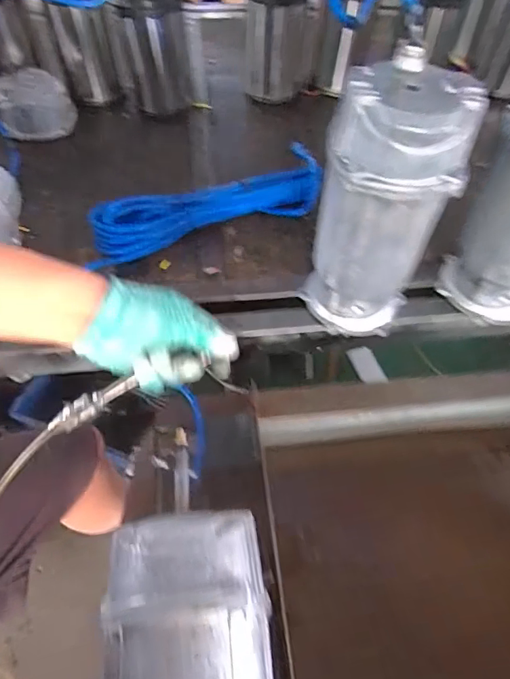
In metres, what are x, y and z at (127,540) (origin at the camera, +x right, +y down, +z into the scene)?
(-0.103, 0.162, 0.375)

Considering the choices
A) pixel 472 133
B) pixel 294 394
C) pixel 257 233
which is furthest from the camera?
pixel 257 233

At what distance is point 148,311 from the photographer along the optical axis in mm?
415

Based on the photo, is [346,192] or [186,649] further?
[346,192]

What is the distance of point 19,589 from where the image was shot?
2.052ft

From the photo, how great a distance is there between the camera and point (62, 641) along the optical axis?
3.688ft

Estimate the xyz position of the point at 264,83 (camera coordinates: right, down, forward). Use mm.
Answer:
(19, -529, 960)

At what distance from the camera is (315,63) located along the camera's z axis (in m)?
0.937

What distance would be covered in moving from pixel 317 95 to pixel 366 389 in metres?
0.714

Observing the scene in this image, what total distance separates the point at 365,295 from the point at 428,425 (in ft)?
0.668

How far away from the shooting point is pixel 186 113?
0.931m

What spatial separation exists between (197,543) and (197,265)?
0.428 metres

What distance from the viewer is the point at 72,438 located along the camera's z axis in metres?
0.632

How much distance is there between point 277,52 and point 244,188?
37.5 cm

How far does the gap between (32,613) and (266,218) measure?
111.7 centimetres

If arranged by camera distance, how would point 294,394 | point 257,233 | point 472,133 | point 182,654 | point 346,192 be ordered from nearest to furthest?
point 182,654 < point 472,133 < point 346,192 < point 294,394 < point 257,233

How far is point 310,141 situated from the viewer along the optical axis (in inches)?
37.52

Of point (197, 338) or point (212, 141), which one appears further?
point (212, 141)

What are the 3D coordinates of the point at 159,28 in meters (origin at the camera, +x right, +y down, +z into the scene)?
(-0.164, -0.535, 0.800)

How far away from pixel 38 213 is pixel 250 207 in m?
0.353

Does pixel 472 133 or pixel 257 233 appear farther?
pixel 257 233

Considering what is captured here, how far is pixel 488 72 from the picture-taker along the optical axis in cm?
102.8

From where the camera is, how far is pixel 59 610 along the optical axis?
1.164 metres
